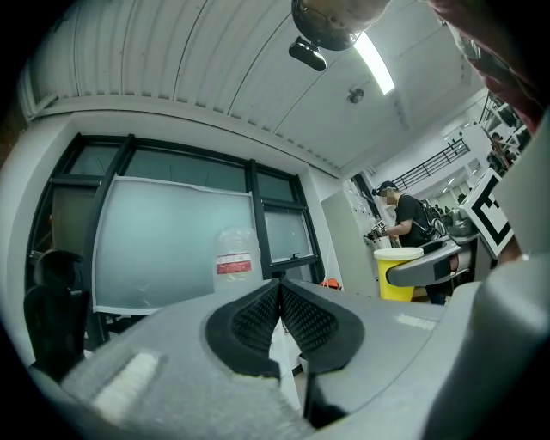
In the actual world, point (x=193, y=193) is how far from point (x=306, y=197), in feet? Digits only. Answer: 5.6
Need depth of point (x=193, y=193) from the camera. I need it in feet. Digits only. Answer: 4.2
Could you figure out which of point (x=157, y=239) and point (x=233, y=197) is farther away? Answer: point (x=233, y=197)
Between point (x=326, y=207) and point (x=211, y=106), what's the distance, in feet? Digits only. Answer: 6.9
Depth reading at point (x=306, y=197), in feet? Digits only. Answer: 7.3
